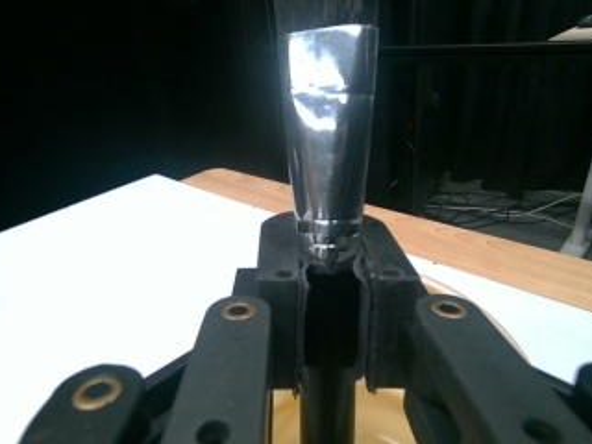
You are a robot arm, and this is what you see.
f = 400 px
**Compared with the point at (407, 248), is the handle at (330, 278) closer to the camera? (yes/no)**
yes

**If I'm looking through this camera, how far away is the point at (189, 124)? Round it.**
1.3 meters

**What distance is there between the point at (132, 217) and the handle at (330, 278)? Round it.**
0.4 meters

**Between the point at (504, 150) and the point at (189, 124), how far is it? Round it.**
1.4 meters

**Relative to the camera, is the point at (578, 224) farther off than the point at (504, 150)? (yes/no)**
no

**Which has the larger depth value, the point at (208, 41) or the point at (565, 119)?**
the point at (565, 119)

**how far the point at (578, 224) from the point at (565, 119)
Round it.**
0.5 meters

